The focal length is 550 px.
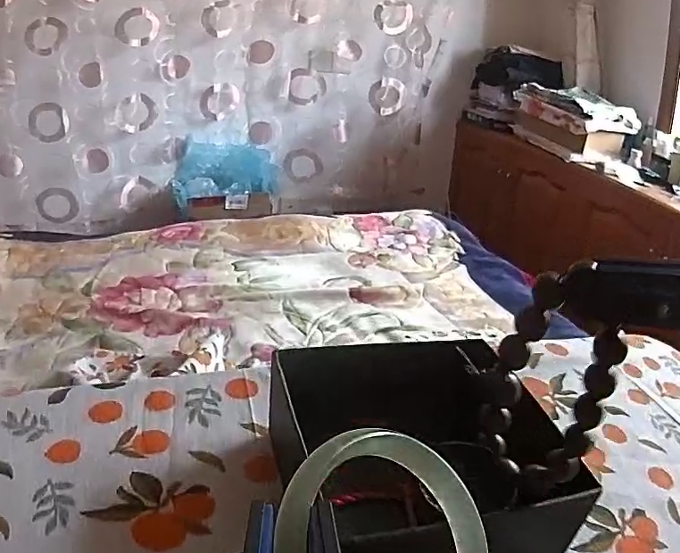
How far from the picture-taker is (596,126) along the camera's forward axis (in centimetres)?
163.3

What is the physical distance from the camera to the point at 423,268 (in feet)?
4.304

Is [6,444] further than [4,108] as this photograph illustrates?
No

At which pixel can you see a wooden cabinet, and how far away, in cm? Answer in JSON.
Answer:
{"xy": [579, 212], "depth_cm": 168.6}

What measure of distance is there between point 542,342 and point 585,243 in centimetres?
139.4

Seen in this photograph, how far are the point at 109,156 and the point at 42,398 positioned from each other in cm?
175.1

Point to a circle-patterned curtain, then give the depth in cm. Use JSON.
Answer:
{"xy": [133, 34], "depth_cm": 171.5}

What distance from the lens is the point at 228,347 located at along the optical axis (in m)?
0.902

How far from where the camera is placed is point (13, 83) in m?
1.606

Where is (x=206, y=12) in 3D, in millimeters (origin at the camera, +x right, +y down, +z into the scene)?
(-447, -974, 1783)

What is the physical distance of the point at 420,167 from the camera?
2.280 m

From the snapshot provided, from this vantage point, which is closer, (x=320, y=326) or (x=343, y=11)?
(x=320, y=326)

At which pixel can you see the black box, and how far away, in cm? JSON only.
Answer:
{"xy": [347, 386], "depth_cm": 29.7}

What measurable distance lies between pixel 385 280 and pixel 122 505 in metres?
1.020

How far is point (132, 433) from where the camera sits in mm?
293

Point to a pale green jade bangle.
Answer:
(387, 524)

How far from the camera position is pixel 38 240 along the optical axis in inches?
49.03

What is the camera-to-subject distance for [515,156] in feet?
6.452

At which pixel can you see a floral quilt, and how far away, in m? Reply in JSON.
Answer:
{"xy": [204, 293], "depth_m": 1.095}

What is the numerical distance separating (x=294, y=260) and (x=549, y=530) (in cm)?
109.3

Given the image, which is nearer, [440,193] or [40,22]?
[40,22]

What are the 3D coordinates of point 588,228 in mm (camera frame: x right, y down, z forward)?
(802, -181, 1655)

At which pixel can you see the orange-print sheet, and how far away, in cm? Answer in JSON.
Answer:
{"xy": [8, 489], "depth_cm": 23.8}
